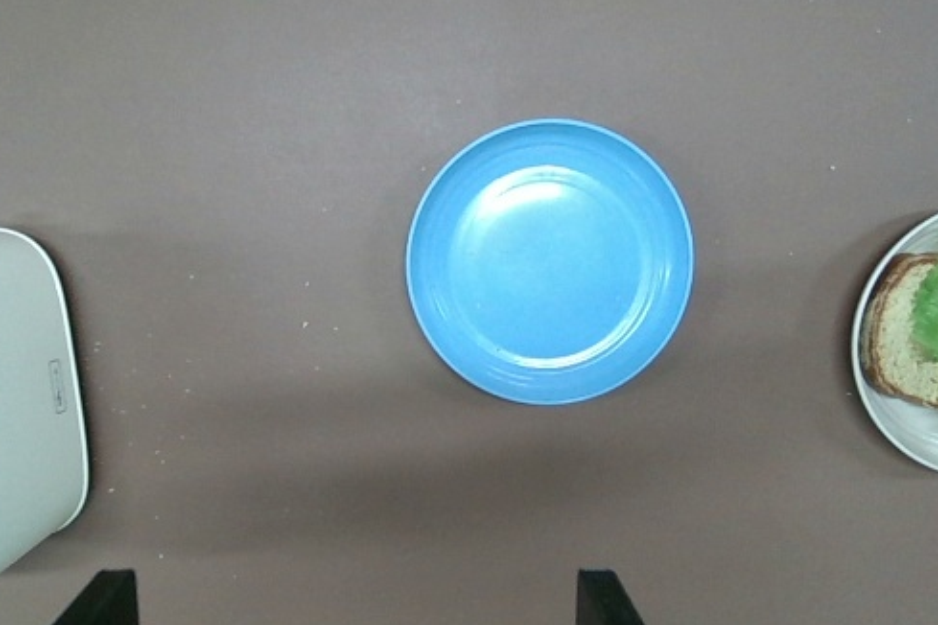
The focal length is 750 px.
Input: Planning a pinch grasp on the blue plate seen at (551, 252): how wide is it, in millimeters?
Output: 200 mm
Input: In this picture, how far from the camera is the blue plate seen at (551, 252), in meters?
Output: 0.534 m
